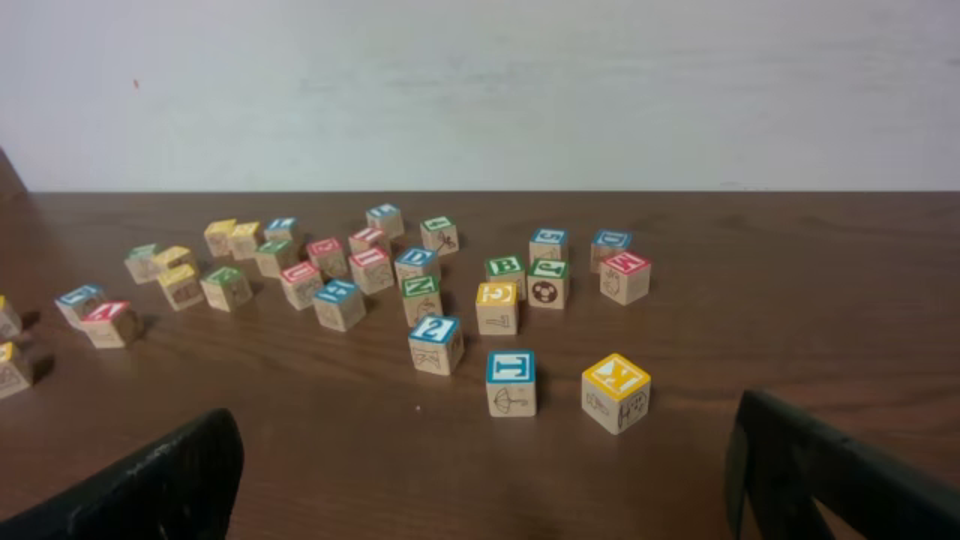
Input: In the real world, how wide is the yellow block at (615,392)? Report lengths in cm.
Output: roughly 4.5 cm
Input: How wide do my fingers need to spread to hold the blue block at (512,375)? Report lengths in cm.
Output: roughly 2.9 cm
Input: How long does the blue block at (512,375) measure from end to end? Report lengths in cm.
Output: roughly 4.2 cm
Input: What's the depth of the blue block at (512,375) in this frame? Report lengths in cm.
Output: roughly 30.3 cm
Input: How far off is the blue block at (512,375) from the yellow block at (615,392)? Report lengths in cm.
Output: roughly 6.2 cm
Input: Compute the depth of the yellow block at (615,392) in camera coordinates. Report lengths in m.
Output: roughly 0.284 m
